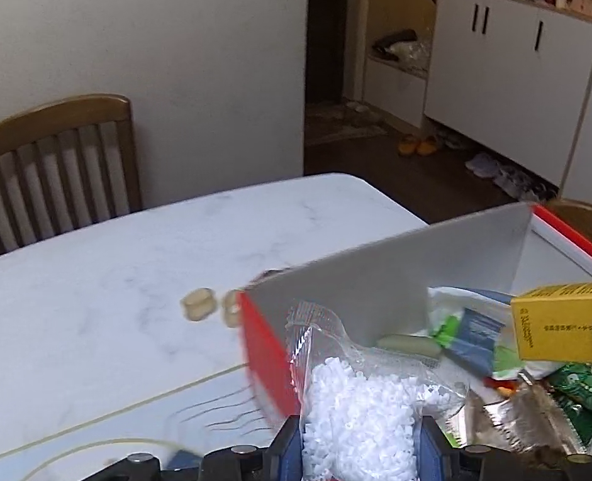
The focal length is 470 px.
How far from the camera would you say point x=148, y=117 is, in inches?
~46.9 in

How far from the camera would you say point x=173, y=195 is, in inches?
~52.8 in

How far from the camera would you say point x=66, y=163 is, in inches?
~43.1 in

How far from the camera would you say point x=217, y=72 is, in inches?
~48.0 in

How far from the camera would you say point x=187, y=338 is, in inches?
~16.0 in

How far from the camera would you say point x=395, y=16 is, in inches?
~112.8 in

